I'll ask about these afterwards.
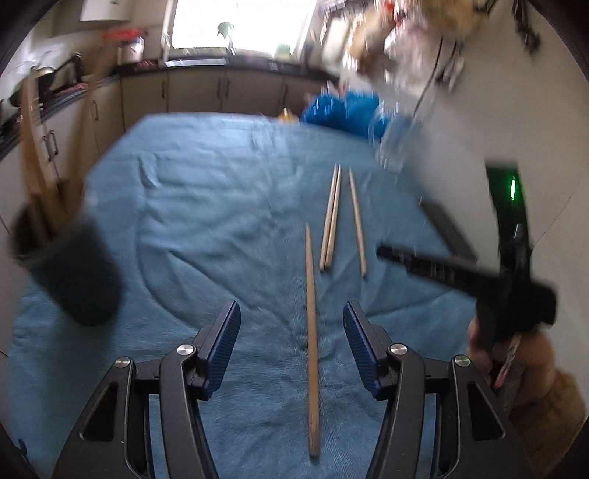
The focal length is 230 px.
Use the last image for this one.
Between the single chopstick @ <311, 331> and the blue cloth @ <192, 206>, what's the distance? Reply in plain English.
Straight-line distance, the single chopstick @ <311, 331> to the blue cloth @ <192, 206>: 196 millimeters.
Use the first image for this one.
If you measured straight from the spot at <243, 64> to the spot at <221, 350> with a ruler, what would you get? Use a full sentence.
The 3D distance between the spot at <243, 64> and the spot at <221, 350> comes to 1521 millimeters.
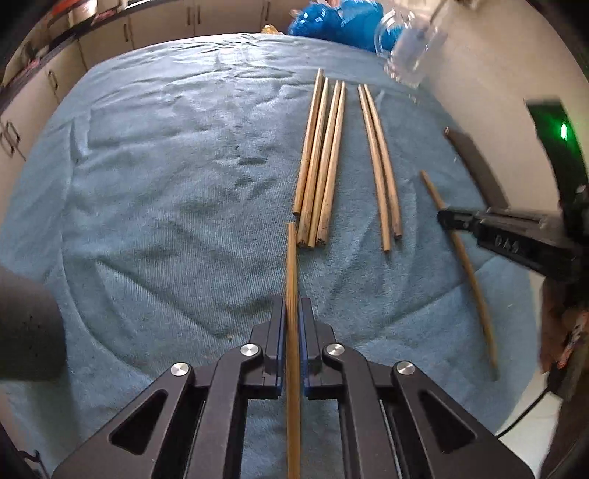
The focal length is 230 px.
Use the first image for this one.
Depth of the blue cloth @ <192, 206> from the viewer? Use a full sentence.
Measured from the camera, the blue cloth @ <192, 206> is 251 millimeters away.
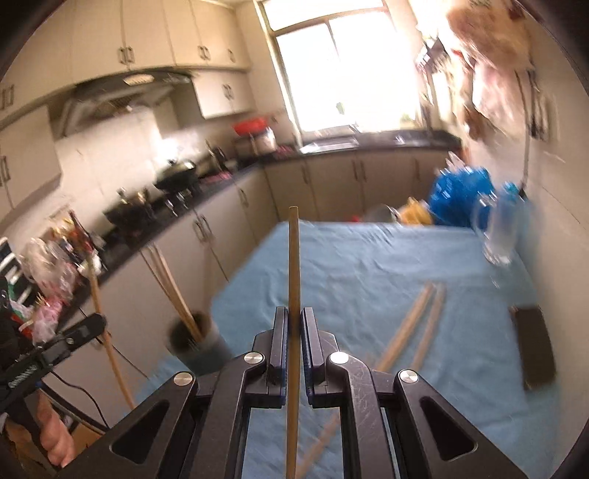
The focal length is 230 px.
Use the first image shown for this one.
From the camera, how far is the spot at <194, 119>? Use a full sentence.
The range from the camera to the spot at <194, 119> is 435 millimeters.
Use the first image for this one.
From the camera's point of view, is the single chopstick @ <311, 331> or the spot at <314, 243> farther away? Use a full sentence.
Between the spot at <314, 243> and the single chopstick @ <311, 331>, the greater distance from the camera belongs to the spot at <314, 243>.
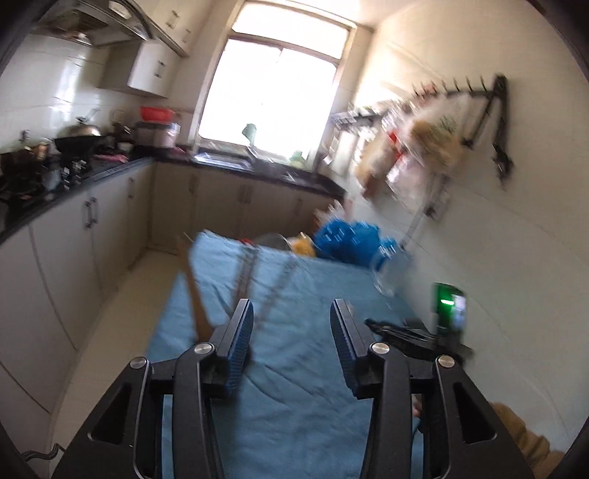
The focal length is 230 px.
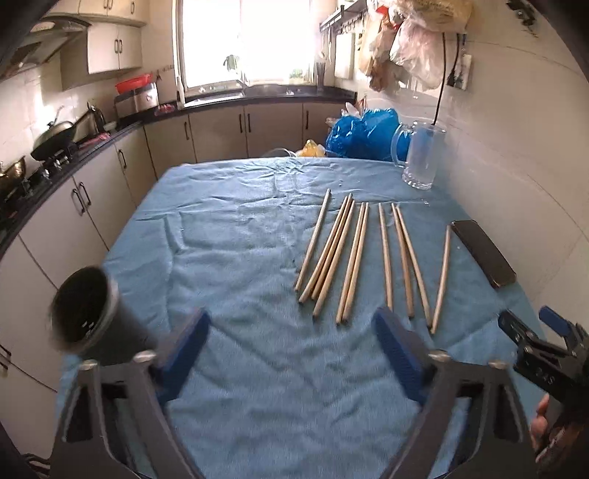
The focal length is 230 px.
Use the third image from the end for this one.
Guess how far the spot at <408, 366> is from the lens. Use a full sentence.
In camera coordinates, the spot at <408, 366> has a depth of 260 millimeters.
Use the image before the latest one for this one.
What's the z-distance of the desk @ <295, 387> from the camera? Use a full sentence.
Looking through the camera, the desk @ <295, 387> is about 329 millimeters away.
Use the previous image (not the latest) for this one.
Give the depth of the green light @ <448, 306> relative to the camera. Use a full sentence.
The green light @ <448, 306> appears at a camera distance of 220 millimeters.
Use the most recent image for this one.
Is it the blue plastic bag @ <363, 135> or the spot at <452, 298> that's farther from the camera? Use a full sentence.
Out of the blue plastic bag @ <363, 135> and the spot at <452, 298>, the one further from the camera is the blue plastic bag @ <363, 135>.
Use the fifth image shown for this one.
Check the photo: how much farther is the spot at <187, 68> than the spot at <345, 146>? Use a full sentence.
Behind the spot at <345, 146>, at a greater camera distance, sits the spot at <187, 68>, by 622 millimeters.
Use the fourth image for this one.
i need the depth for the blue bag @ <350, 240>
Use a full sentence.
Measured from the camera, the blue bag @ <350, 240> is 991 millimeters away.
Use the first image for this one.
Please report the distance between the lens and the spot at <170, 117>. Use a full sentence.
Along the camera's viewing axis, the spot at <170, 117> is 426 millimeters out.
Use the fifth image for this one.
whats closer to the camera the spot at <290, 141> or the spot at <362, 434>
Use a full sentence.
When the spot at <290, 141> and the spot at <362, 434> are compared by distance to the camera, the closer is the spot at <362, 434>.
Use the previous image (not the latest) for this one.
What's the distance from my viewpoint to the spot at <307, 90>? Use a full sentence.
The camera is separated from the spot at <307, 90> by 1767 millimeters.
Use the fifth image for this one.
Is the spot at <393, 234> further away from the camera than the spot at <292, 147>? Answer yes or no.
no
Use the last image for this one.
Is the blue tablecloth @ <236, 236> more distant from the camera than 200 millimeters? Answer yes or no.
yes
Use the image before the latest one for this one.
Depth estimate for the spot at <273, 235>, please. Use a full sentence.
The estimated depth of the spot at <273, 235> from the camera is 1083 millimeters.
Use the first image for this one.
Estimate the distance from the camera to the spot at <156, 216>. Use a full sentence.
The camera sees the spot at <156, 216> at a depth of 226 millimeters.
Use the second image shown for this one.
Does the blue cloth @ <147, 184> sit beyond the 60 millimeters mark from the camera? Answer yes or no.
yes
